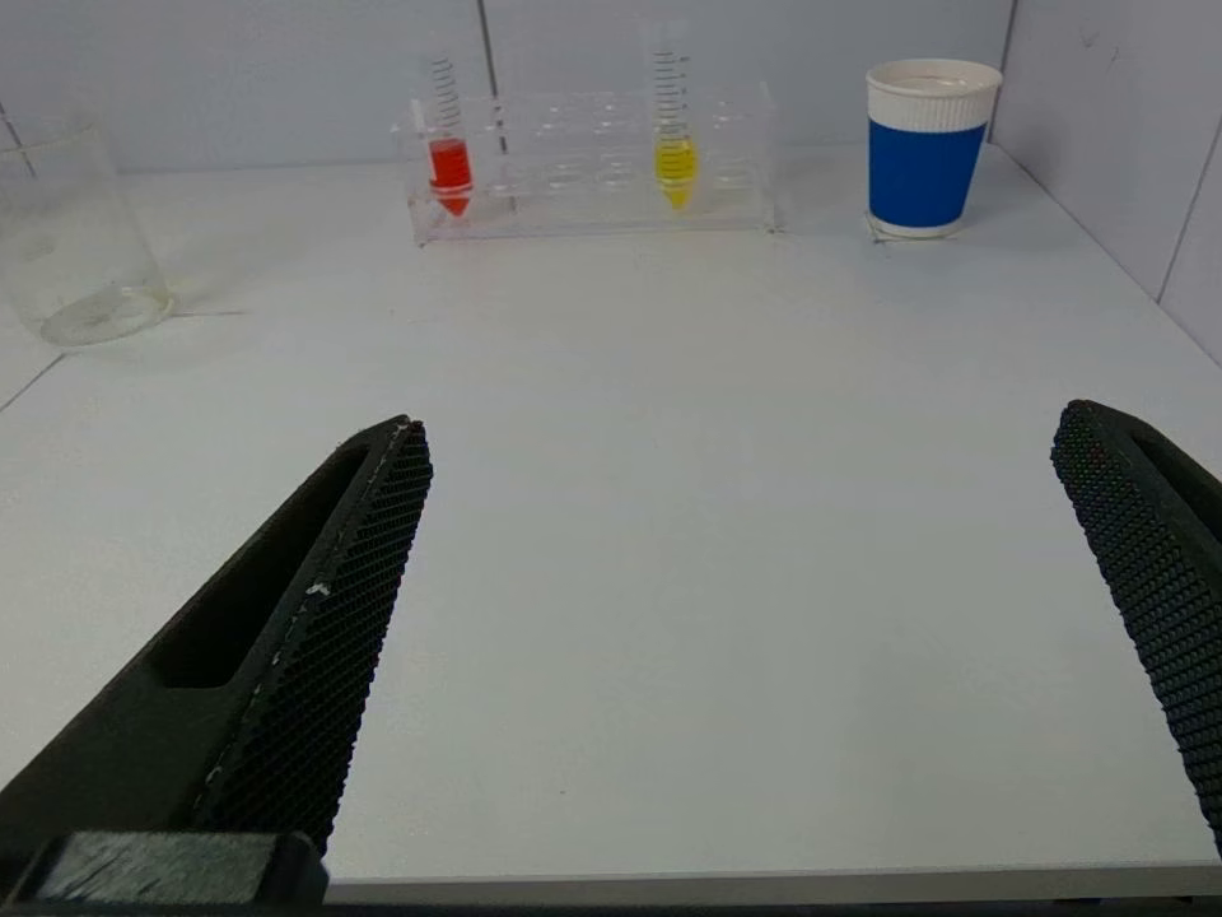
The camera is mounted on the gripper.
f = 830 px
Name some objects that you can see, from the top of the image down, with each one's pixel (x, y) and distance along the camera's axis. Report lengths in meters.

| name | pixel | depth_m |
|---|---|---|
| blue and white cup | [929, 117] | 0.466 |
| tube with yellow liquid | [676, 152] | 0.519 |
| clear test tube rack | [558, 163] | 0.632 |
| red object | [452, 181] | 0.534 |
| tube with red liquid | [452, 182] | 0.534 |

